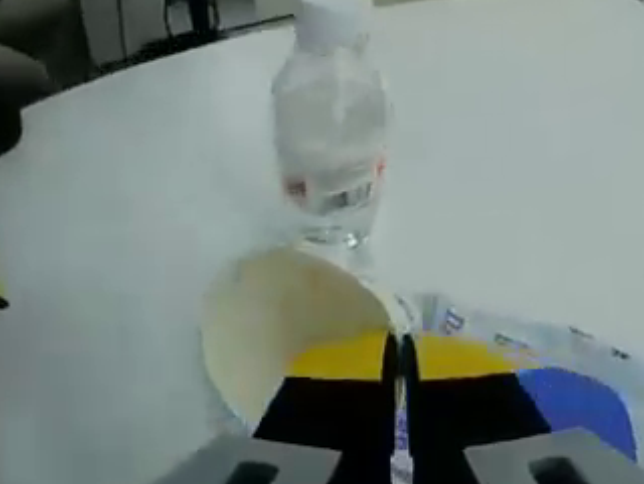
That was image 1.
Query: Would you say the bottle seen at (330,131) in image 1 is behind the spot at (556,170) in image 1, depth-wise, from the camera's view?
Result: No
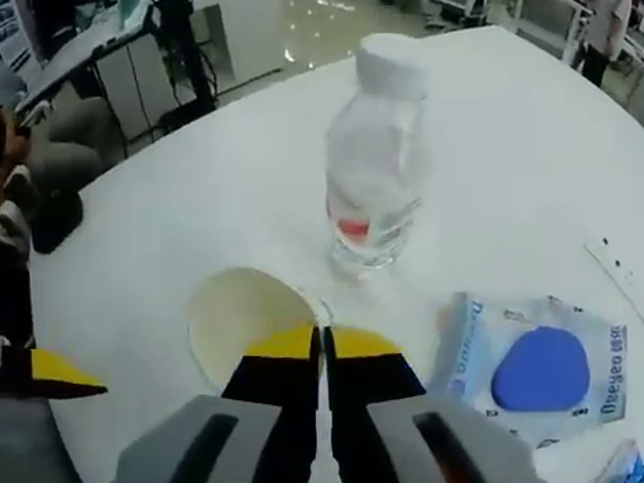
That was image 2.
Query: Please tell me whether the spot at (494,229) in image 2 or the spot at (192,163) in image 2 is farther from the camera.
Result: The spot at (192,163) in image 2
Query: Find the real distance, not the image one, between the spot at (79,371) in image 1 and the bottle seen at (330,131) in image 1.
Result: ~9.0 inches
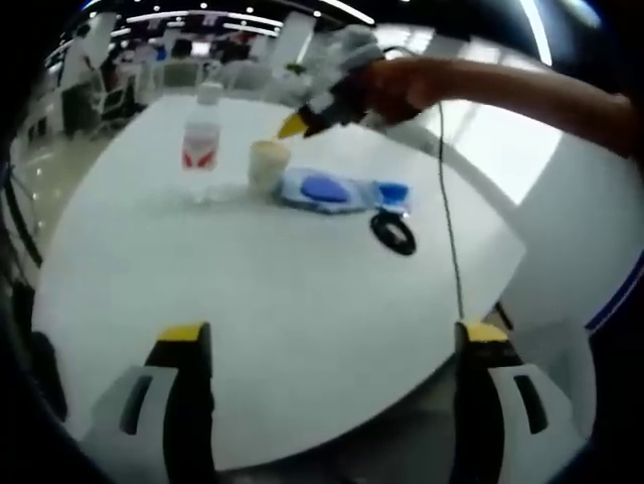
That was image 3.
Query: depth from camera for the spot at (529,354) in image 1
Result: ~9.4 inches
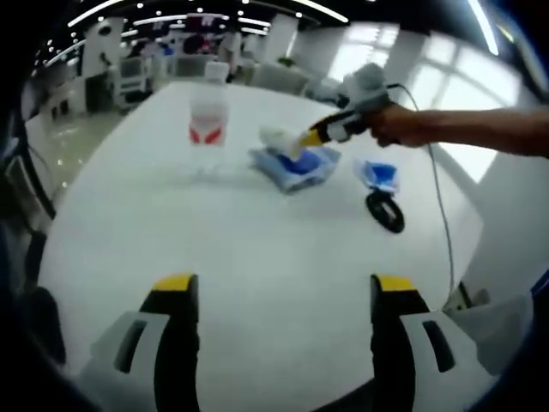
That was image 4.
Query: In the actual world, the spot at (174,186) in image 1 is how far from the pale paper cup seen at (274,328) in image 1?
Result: ~8.9 inches
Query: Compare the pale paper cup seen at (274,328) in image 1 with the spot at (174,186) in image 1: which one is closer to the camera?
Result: The pale paper cup seen at (274,328) in image 1
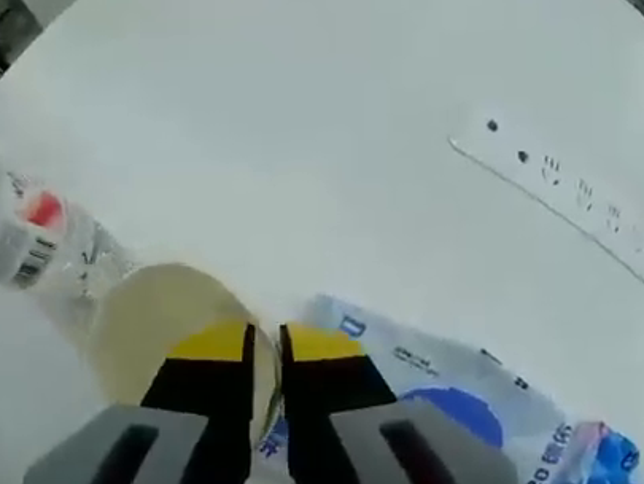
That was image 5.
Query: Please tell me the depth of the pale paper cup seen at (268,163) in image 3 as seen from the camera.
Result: ~12.0 inches
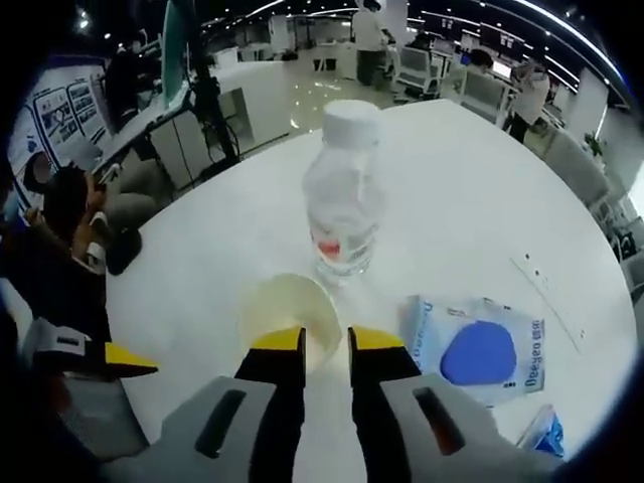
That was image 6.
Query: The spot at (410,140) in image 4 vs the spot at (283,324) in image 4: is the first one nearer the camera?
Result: No
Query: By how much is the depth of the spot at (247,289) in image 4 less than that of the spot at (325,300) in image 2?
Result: 2.0 inches
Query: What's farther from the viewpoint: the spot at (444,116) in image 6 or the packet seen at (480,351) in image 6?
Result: The spot at (444,116) in image 6
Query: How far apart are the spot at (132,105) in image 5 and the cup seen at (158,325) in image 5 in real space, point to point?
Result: ~7.7 inches
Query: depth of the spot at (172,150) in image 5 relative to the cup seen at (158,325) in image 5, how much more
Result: ~4.1 inches
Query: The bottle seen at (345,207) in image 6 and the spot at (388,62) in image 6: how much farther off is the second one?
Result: ~82.2 inches
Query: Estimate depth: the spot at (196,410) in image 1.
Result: ~9.4 inches
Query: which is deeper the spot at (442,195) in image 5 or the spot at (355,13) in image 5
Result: The spot at (355,13) in image 5
